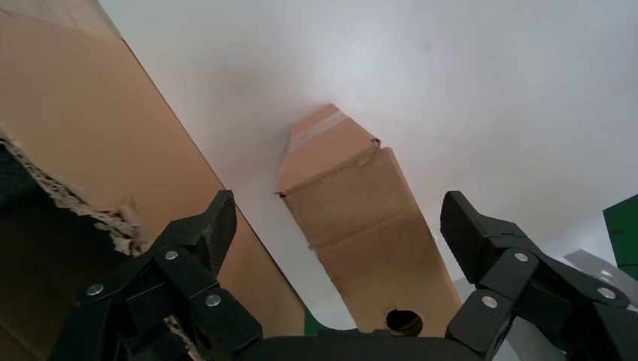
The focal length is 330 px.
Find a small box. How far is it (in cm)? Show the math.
Location: (362, 226)
Edges: (317, 257), (416, 202)
Size in pixels = √((416 − 317)² + (257 − 202)²) = 113 px
Real size ≈ 5.0 cm
Depth = focal length × real size / size in pixels = 330 × 5.0 / 113 = 14.6 cm
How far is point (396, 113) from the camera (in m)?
0.383
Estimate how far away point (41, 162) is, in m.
0.173
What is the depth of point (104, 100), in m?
0.256
